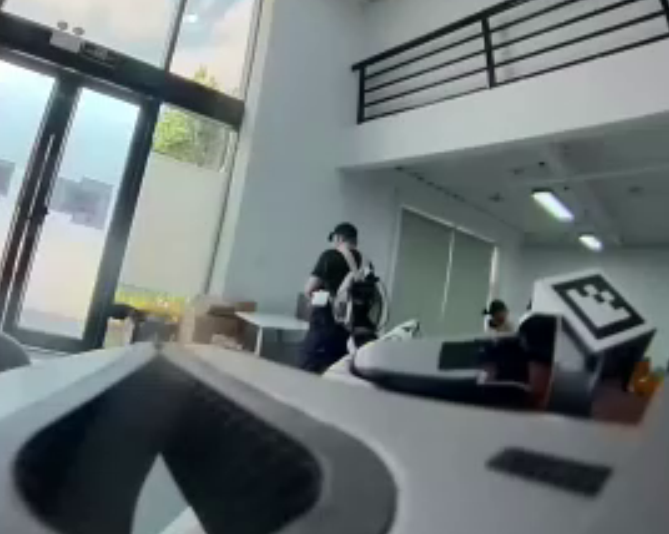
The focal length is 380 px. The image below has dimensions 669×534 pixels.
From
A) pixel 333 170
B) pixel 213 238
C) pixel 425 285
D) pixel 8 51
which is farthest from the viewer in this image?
pixel 425 285

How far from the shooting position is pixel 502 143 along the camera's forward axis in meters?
3.08

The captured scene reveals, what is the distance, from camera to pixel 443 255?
5927mm

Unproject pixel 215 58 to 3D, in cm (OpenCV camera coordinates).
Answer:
(-104.7, -205.0, 324.8)

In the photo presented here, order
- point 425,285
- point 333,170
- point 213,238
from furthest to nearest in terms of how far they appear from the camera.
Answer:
1. point 425,285
2. point 333,170
3. point 213,238

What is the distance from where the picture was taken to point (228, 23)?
3306 mm

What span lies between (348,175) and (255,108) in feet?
4.29

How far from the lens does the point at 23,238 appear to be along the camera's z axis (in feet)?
7.28

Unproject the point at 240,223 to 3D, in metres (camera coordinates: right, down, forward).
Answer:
(-0.795, -0.367, 3.281)

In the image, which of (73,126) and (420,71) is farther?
(420,71)

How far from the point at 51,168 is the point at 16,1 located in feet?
5.21

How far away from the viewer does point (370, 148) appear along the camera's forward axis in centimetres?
385.1

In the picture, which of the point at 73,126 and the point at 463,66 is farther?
the point at 463,66

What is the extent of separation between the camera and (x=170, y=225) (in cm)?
309.0

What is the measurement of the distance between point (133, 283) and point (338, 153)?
247.2 centimetres

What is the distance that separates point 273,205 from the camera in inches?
137.96

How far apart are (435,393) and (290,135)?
11.896 ft

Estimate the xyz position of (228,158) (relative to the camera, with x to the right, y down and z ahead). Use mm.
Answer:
(-960, -1016, 3419)

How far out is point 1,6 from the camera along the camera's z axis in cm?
169.6

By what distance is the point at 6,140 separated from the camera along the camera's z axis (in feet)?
6.55

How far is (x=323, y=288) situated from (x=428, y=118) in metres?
1.83

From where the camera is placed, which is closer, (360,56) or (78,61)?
(78,61)

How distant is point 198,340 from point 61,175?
1.71 meters
